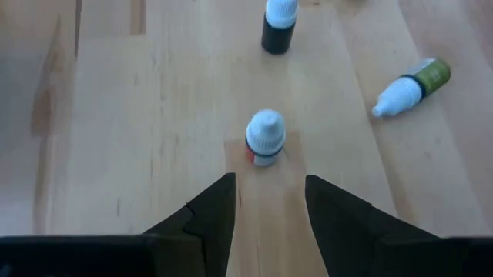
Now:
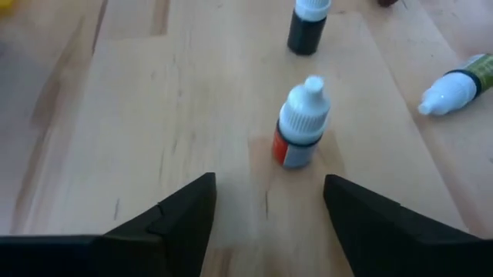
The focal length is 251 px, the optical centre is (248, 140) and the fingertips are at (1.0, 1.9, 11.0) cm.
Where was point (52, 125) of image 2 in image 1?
[51, 133]
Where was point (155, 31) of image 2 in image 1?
[134, 29]
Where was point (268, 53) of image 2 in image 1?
[243, 51]
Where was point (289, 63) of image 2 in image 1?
[262, 63]
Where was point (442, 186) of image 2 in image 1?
[384, 179]
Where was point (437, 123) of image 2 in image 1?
[389, 121]
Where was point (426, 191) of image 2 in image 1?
[371, 184]
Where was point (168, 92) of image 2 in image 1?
[151, 96]
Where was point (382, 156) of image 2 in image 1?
[338, 153]
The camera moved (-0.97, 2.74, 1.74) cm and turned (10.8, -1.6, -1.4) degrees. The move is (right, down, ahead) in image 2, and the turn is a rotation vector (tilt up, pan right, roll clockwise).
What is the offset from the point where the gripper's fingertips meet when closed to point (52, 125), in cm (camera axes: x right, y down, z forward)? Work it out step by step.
In image 1: (51, 133)
Lens distortion: small
With the camera's turn undone = (51, 133) rotated by (-10.8, 1.6, 1.4) degrees = (60, 176)
Shift in y = 176 - 125 = 51 px
Pixels from centre = 176 - 140 = 36 px
Depth = (focal length · move down - pixels from centre · move ahead) / shift = (251 · 2.74 - 36 · 1.74) / 51 = (687.74 - 62.64) / 51 = 625.1 / 51 = 12.3 cm
Right of the camera ≈ -9.8 cm
Down from the camera ≈ -0.7 cm
Offset = (right, down, depth) - fingertips = (-9.8, -0.7, 12.3) - (1.0, 1.9, 11.0) = (-10.8, -2.6, 1.3) cm
Between the fingers? no
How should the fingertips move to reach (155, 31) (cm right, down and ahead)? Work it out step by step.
In image 1: (134, 29)
Lens distortion: small
With the camera's turn undone = (134, 29) rotated by (-10.8, 1.6, 1.4) degrees = (151, 80)
Shift in y = 80 - 31 = 49 px
Pixels from centre = 80 - 140 = -60 px
Depth = (focal length · move down - pixels from centre · move ahead) / shift = (251 · 2.74 - (-60) · 1.74) / 49 = (687.74 - (-104.4)) / 49 = 792.14 / 49 = 16.2 cm
Right of the camera ≈ -6.1 cm
Down from the camera ≈ -7.2 cm
Offset = (right, down, depth) - fingertips = (-6.1, -7.2, 16.2) - (1.0, 1.9, 11.0) = (-7.1, -9.1, 5.2) cm
Between the fingers? no
